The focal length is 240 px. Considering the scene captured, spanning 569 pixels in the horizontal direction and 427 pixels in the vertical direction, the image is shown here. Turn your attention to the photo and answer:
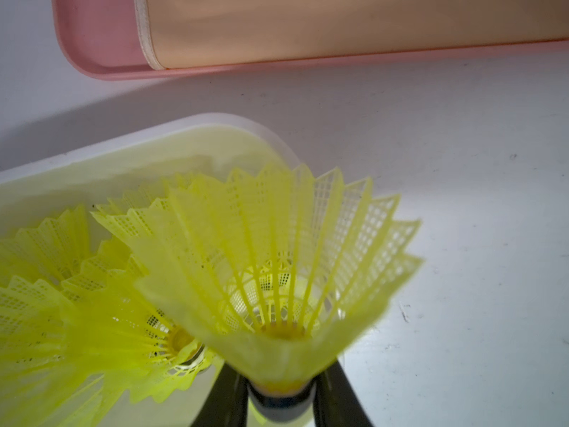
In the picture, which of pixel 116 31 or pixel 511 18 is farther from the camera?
pixel 116 31

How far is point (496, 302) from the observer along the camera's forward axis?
0.565 ft

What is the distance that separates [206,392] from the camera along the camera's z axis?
0.521 feet

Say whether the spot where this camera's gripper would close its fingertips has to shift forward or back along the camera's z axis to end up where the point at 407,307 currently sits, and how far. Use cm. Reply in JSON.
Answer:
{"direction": "forward", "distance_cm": 8.2}

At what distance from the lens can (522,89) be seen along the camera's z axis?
0.508 ft

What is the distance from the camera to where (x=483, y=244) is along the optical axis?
16.8cm

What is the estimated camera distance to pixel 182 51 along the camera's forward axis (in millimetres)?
148

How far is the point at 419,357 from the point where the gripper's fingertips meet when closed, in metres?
0.142

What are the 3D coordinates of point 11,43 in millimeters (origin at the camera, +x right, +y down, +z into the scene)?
(-212, -123, 177)

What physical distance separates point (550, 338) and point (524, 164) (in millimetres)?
114

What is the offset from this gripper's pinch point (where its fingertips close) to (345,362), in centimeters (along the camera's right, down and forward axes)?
(4.9, 5.6, 9.1)

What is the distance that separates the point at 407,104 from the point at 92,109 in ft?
0.750

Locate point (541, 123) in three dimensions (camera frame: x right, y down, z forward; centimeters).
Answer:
(16.2, -5.3, 15.6)

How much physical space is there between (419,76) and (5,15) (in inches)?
12.13

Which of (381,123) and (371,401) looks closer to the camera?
(381,123)

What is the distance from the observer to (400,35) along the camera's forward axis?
5.86 inches

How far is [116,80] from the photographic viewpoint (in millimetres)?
170

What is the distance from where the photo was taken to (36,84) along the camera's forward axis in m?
0.179

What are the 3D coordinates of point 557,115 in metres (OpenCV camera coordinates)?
(0.171, -0.057, 0.155)

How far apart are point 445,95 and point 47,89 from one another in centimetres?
29.0

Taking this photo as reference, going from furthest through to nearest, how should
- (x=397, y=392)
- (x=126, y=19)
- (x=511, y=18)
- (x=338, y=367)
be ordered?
(x=397, y=392)
(x=126, y=19)
(x=511, y=18)
(x=338, y=367)

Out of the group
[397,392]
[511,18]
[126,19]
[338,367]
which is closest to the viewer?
[338,367]

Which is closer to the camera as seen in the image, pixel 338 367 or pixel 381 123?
pixel 338 367

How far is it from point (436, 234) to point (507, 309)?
70 millimetres

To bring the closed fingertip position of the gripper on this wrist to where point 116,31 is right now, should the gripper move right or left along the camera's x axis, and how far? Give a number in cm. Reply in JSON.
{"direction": "left", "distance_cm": 11.8}

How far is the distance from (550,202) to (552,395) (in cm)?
12.8

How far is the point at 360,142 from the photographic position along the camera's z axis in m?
0.166
